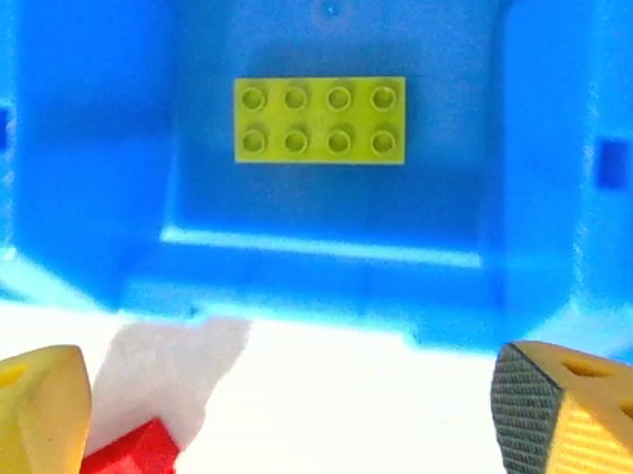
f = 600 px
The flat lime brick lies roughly 5.5 inches from the fingertips.
